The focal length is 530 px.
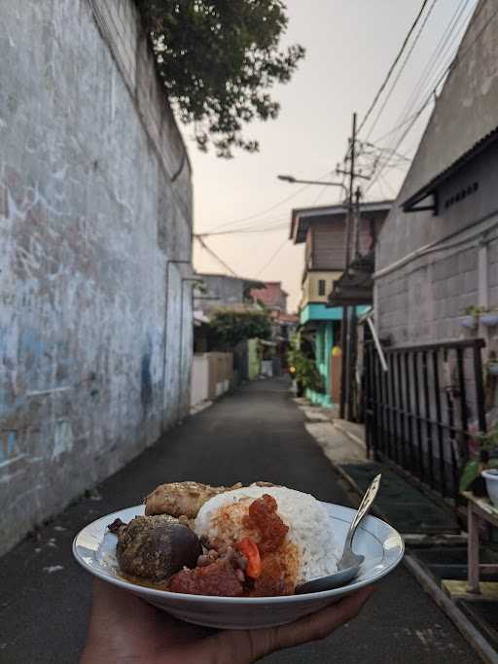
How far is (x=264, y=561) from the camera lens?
1.17 m

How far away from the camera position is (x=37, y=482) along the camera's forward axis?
5.13 meters

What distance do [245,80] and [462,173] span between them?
794 cm

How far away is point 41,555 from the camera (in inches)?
177

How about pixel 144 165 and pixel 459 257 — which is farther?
pixel 144 165

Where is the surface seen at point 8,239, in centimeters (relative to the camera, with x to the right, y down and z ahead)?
(-200, -77, 445)

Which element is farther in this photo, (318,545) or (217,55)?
(217,55)

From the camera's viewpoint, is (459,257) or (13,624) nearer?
(13,624)

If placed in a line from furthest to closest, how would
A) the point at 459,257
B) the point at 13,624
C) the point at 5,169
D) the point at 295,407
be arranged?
the point at 295,407 → the point at 459,257 → the point at 5,169 → the point at 13,624

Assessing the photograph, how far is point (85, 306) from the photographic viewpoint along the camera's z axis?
21.6 feet

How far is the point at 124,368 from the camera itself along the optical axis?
866cm

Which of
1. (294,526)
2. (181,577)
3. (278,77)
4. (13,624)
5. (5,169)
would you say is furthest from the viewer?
(278,77)

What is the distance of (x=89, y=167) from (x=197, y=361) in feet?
52.0

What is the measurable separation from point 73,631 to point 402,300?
24.5ft

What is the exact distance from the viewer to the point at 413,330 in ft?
28.2

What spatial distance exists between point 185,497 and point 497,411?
4.71 metres

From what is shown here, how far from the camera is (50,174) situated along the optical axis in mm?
5309

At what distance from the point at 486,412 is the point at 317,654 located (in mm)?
3341

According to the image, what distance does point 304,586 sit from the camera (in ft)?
3.74

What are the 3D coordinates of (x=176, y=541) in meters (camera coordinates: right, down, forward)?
(-0.16, 0.46, 1.19)

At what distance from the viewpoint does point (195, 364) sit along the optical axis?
71.9 ft

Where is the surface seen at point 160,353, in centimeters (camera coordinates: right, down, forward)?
(-197, 47, 1181)

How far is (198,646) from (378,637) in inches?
100
